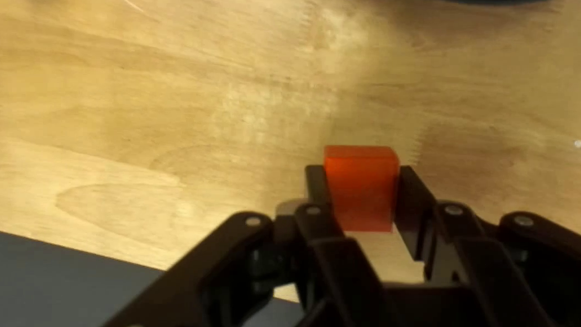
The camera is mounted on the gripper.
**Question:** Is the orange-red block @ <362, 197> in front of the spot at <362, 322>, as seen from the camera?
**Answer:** no

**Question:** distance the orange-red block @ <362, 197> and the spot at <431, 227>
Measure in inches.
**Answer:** 1.6 in

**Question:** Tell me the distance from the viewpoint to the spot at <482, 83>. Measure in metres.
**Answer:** 0.231 m

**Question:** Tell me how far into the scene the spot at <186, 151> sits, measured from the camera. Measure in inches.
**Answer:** 10.2 in

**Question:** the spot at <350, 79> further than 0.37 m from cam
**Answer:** no

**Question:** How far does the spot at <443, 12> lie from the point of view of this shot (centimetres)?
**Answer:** 22.3 cm

